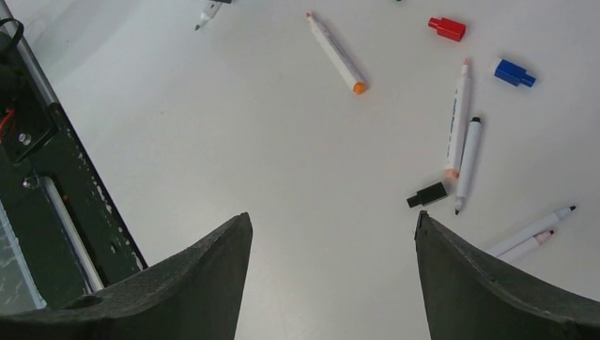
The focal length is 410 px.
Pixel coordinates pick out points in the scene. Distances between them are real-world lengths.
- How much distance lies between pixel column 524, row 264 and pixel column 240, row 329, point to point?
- 25.2 cm
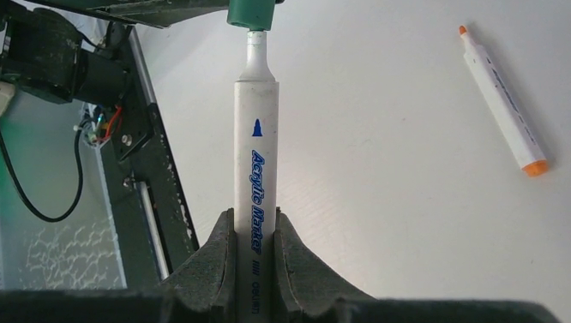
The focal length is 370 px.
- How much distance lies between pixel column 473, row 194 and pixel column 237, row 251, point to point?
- 19.6 cm
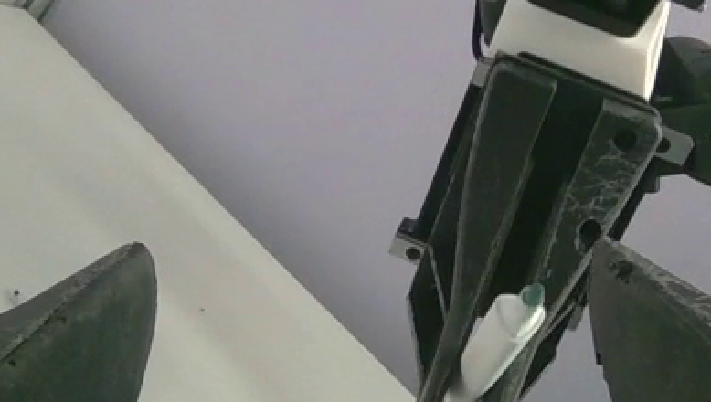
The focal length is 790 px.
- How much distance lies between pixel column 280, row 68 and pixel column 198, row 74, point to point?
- 9.9 cm
